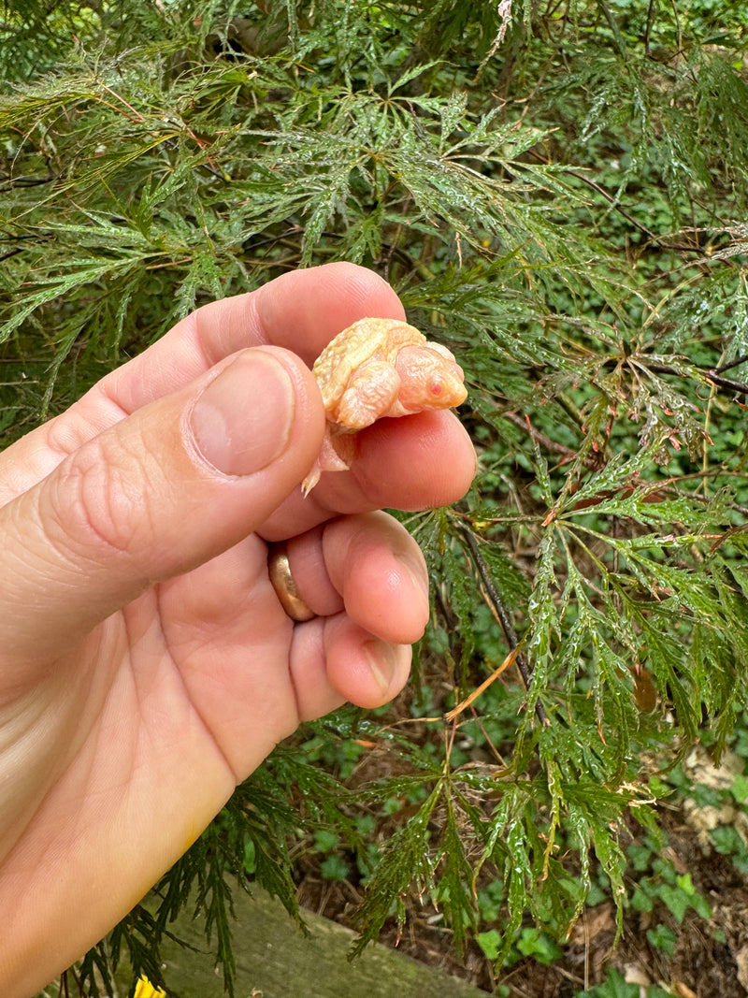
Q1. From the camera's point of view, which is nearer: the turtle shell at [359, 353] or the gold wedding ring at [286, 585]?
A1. turtle shell

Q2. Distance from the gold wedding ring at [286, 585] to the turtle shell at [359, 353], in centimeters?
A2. 5.7

